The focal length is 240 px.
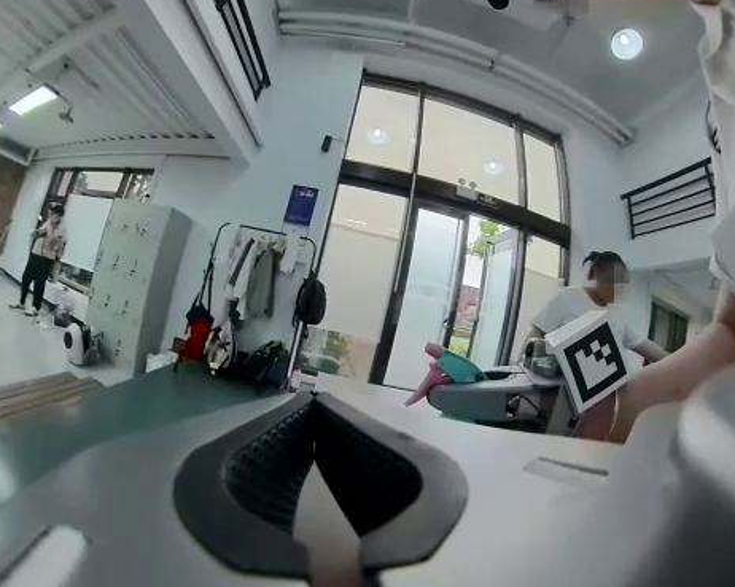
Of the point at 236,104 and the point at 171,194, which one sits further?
the point at 171,194

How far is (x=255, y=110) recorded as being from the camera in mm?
1878

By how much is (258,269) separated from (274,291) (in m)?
0.476

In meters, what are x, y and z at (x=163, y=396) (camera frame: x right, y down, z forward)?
(-1.401, 0.780, 1.258)

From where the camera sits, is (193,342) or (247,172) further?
(247,172)

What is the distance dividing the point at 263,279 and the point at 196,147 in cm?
204.2

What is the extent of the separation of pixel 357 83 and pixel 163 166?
2.823 m

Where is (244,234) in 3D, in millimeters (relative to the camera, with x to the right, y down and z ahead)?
(-1181, -571, 2071)

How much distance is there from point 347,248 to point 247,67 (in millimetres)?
2448

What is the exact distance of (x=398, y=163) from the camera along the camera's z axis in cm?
287.7

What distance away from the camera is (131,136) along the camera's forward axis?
1.861 m

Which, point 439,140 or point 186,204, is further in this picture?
point 439,140

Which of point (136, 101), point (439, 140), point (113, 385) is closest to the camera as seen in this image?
point (113, 385)

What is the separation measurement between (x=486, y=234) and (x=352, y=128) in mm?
2341

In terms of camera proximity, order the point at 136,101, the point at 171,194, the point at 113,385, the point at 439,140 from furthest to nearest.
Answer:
the point at 439,140 > the point at 171,194 > the point at 136,101 > the point at 113,385

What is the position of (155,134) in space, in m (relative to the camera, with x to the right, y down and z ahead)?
(-2.641, -2.063, 1.933)

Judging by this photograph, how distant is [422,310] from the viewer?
9.523ft

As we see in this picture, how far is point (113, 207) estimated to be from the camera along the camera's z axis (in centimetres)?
161.8

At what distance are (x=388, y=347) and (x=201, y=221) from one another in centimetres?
261.8

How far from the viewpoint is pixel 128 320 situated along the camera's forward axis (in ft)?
5.509

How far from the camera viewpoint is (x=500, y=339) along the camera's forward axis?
303.6 centimetres

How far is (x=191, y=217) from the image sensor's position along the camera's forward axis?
2.195m

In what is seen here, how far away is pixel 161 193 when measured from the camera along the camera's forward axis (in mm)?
2130
